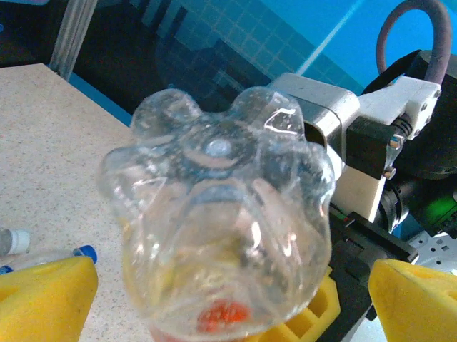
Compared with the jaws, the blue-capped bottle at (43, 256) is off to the left.
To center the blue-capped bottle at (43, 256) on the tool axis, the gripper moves 258 mm left and 204 mm down.
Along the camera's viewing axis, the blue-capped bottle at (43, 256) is 376 mm out.
